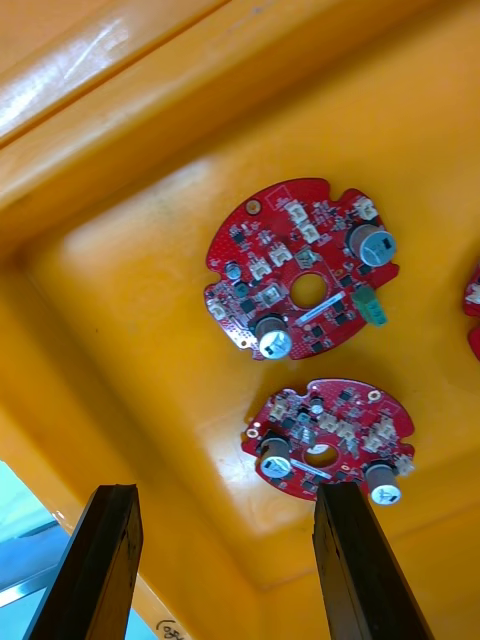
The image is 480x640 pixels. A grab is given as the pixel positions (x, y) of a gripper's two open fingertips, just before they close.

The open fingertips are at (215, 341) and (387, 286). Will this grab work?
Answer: Yes

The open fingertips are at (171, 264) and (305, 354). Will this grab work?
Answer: Yes

